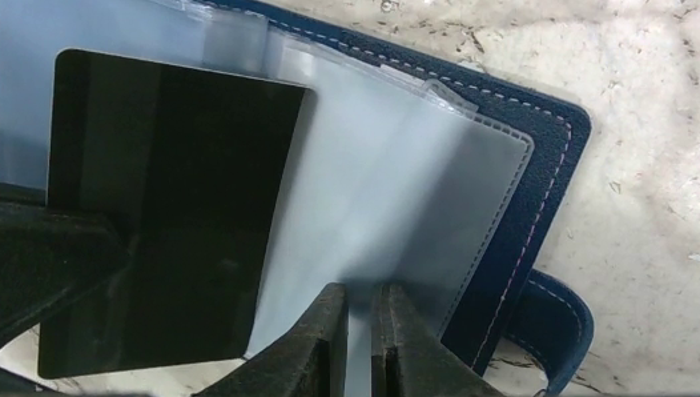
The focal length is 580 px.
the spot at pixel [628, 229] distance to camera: 12.8 centimetres
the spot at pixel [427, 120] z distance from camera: 12.9 centimetres
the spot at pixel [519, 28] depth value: 12.0 centimetres
